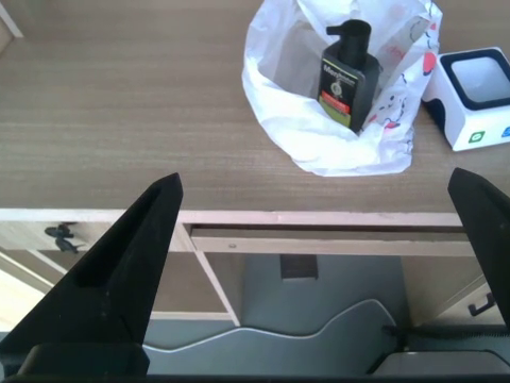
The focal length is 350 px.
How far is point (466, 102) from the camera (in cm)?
40.4
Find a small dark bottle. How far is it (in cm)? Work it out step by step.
Position in the image: (351, 68)
Endpoints: (321, 72), (377, 78)
Size in pixels = √((377 − 321)² + (78 − 72)²) = 56 px
Physical size ≈ 6.4 cm
Distance from the camera = focal length × physical size ÷ size in pixels = 350 × 6.4 ÷ 56 = 40.0 cm
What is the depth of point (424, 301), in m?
0.919
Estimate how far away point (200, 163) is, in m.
0.424
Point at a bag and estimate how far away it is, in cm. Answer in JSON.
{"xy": [287, 38], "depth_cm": 48.5}
